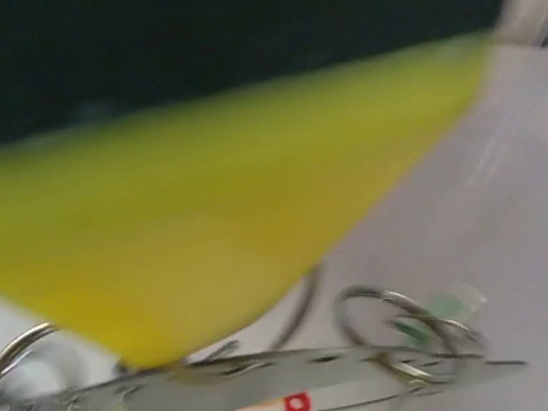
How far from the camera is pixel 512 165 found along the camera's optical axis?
0.44 m

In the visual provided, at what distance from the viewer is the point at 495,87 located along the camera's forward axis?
0.56 m

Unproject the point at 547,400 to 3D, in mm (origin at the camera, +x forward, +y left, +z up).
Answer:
(263, -138, -98)

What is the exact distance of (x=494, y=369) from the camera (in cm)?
27.2

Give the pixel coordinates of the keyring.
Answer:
[414,371]

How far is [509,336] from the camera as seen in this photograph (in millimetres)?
293

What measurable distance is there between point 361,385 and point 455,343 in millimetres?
64

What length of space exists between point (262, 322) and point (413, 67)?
247 millimetres

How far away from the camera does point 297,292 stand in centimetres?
28.9

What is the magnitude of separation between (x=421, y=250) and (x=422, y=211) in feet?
0.13

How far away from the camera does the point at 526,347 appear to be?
288 mm

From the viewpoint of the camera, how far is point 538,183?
425mm

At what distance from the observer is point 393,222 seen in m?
0.35

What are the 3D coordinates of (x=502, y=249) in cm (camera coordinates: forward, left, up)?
(35.2, -15.0, -2.9)
